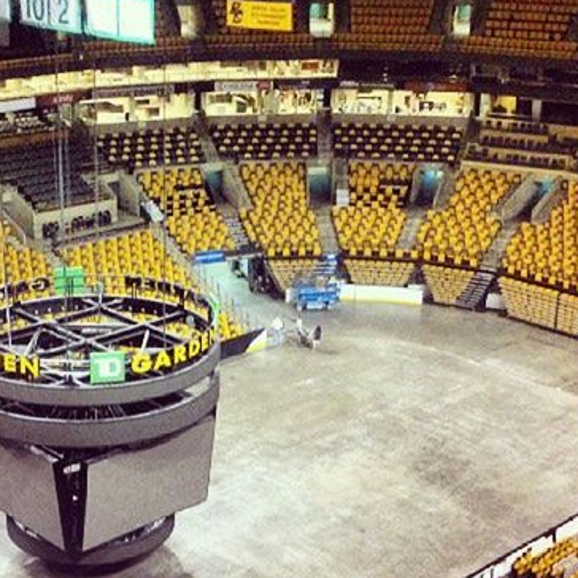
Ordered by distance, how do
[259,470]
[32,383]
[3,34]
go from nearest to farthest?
[32,383]
[259,470]
[3,34]

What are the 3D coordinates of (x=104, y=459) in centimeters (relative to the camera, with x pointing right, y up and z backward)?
(-309, -285, -1916)

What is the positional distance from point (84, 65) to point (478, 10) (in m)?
13.5

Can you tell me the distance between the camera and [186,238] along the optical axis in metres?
36.2

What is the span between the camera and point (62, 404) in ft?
61.6

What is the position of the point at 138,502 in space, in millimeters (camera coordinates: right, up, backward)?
(-2627, -3739, -20026)

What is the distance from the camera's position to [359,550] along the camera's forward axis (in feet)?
72.2

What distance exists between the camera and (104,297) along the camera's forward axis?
23338 millimetres

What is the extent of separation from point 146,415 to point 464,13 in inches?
980

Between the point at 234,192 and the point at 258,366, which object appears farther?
the point at 234,192

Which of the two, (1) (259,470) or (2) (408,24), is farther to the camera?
(2) (408,24)

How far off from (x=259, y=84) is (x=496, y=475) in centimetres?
1953

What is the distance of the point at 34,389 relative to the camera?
18742 millimetres

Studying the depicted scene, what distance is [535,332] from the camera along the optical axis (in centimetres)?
3445

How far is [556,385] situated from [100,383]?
1528 cm

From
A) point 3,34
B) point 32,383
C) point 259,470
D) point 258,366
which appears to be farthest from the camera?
point 3,34

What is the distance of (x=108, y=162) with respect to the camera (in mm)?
37867

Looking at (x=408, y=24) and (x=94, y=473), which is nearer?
(x=94, y=473)

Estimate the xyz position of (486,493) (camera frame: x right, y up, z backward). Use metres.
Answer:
(4.20, -4.33, -24.20)

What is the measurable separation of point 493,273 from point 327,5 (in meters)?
11.3

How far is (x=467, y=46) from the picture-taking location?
126ft

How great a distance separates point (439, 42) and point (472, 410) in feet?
51.1

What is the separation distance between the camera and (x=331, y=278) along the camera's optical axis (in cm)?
3646
